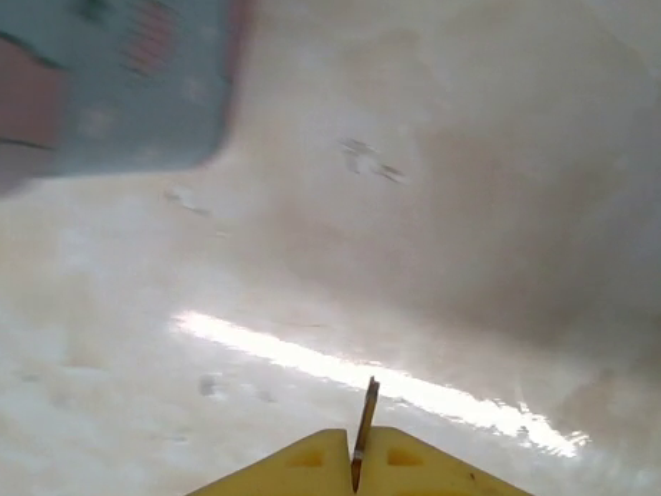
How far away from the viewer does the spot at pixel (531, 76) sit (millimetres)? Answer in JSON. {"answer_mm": 120}
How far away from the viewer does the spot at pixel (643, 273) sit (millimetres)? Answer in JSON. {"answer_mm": 119}
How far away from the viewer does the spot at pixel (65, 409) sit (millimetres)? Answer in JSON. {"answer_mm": 180}
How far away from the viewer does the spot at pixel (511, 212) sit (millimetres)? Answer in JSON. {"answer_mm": 126}
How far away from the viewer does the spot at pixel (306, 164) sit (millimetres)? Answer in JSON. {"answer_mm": 140}
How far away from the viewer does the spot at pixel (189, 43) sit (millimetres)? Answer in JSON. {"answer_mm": 119}
